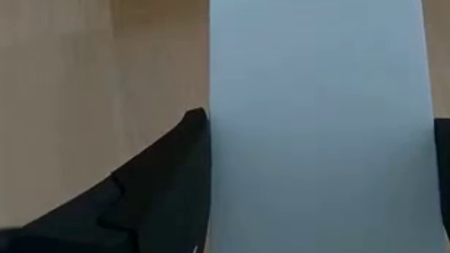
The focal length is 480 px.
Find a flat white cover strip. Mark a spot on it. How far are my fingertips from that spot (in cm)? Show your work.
Where the fingertips would meet: at (317, 138), depth ≈ 10.9 cm
Flat white cover strip: at (311, 56), depth ≈ 11.2 cm
Forward = object depth − fingertip depth = 11.2 − 10.9 = 0.3 cm
Right of the fingertips ≈ -0.1 cm
Down from the fingertips ≈ -1.9 cm
Distance = √(forward² + right² + down²) = √(0.3² + (-0.1)² + (-1.9)²) = 1.9 cm
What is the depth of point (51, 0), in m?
0.168
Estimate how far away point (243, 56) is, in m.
0.112
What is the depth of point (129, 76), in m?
0.161
